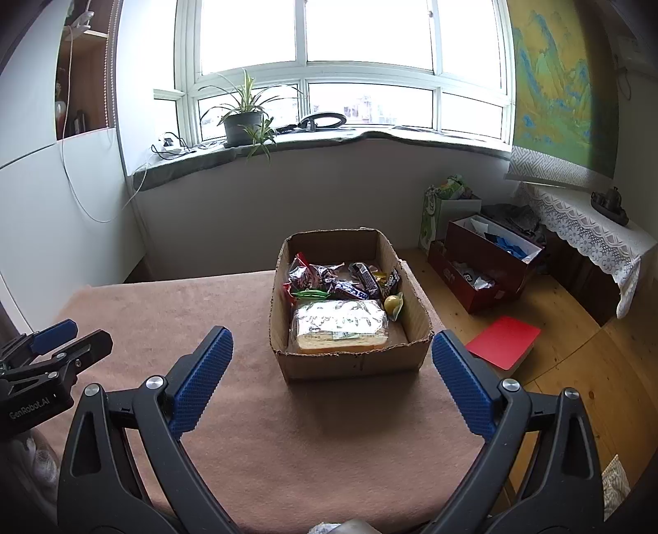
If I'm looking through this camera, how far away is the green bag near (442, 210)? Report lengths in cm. 80.6 cm
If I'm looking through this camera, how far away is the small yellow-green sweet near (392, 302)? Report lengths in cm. 33.0 cm
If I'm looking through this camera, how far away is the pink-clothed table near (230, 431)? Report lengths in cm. 20.6 cm
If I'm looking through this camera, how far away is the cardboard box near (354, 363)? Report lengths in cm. 23.7 cm
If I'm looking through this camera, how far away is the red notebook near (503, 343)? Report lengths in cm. 50.2 cm
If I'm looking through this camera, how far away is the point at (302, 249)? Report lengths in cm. 45.3 cm
